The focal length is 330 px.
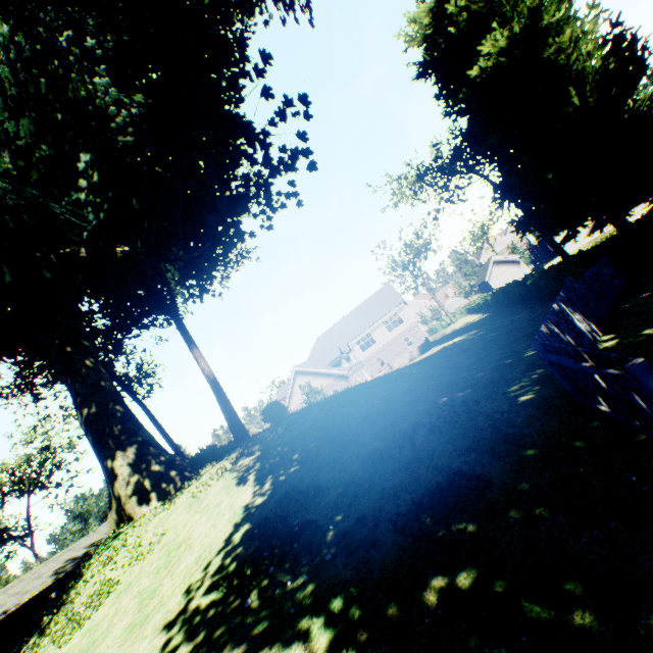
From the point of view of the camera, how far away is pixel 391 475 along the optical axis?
239 inches

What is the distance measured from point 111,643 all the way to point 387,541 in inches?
242

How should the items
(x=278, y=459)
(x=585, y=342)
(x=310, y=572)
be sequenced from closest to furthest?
(x=310, y=572), (x=585, y=342), (x=278, y=459)

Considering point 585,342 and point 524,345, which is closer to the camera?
point 585,342

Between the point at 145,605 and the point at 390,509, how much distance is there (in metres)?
6.02

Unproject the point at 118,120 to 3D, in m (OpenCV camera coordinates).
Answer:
(-8.49, -8.41, 13.35)

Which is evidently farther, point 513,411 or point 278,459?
point 278,459

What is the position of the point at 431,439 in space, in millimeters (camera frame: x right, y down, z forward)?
(2115, 2280, 6602)

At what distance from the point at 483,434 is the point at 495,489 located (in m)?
1.63

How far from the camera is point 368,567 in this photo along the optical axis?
13.2 ft

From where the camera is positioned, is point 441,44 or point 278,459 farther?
point 441,44

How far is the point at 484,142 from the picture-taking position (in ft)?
83.8

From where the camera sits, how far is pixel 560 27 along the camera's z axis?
19703 mm

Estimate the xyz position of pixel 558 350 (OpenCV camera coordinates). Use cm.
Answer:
(302, 31, 424)

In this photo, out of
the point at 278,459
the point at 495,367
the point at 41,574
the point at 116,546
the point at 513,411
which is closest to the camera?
the point at 513,411

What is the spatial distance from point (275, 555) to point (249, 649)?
5.08ft

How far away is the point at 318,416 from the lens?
1212 cm

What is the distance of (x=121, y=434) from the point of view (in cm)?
1385

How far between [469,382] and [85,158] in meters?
12.4

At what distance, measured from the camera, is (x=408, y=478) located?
5590mm

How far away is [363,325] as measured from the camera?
50062 mm

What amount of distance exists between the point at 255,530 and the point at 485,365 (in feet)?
26.7

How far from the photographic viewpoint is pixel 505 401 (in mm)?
6543
